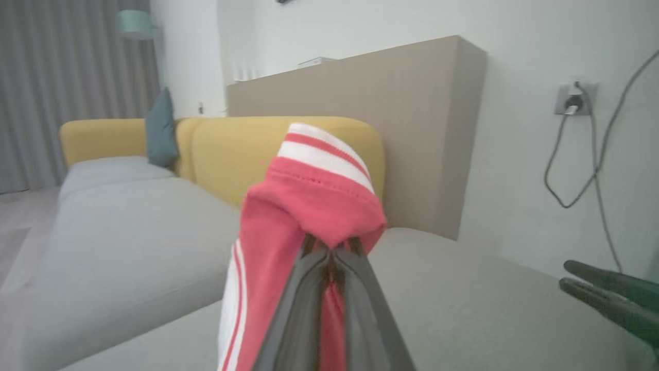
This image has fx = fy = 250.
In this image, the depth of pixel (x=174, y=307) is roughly fifty centimetres.
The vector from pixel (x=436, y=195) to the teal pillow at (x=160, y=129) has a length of one hundred sixty-seven centimetres.
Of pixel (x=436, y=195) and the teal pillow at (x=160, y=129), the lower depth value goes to pixel (x=436, y=195).
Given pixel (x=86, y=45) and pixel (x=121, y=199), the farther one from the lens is pixel (x=86, y=45).
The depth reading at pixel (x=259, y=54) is one hundred seventy-nine centimetres.
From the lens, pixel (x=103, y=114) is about two hundred seventy-three centimetres away.
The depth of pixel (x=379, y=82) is eighty-three centimetres.
